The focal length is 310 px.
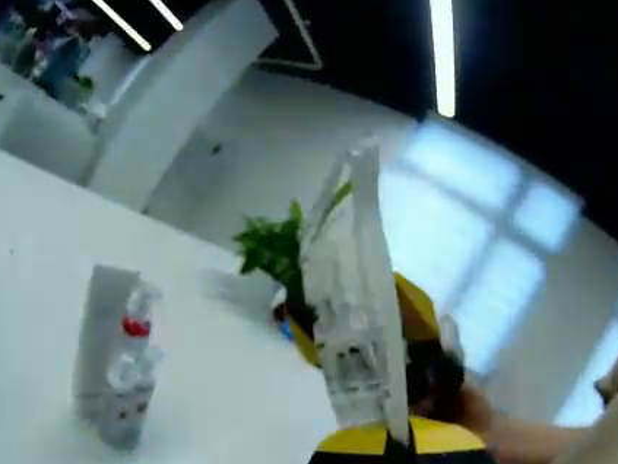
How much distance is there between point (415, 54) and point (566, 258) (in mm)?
2182

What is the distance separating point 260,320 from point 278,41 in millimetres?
3350

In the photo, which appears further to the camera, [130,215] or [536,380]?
[536,380]

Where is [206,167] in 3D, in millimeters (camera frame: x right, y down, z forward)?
(-1166, -746, 3310)

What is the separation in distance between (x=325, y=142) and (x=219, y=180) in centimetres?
115.5

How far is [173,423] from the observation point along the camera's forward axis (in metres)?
0.341

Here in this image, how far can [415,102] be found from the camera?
268.8 cm

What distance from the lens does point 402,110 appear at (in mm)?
2710

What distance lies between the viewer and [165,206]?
11.114 ft

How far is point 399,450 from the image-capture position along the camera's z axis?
8.1cm

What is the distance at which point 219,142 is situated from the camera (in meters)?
3.355

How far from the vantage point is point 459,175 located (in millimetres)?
2330

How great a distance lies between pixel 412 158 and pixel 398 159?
4.96 inches

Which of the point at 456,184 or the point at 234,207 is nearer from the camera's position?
the point at 456,184

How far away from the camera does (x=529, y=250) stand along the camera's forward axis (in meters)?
1.944

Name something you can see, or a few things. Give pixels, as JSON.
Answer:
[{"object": "pouch", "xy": [357, 308]}]

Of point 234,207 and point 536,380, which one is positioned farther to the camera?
point 234,207

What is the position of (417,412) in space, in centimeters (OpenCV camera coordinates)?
(8.3, 14.6, 21.0)
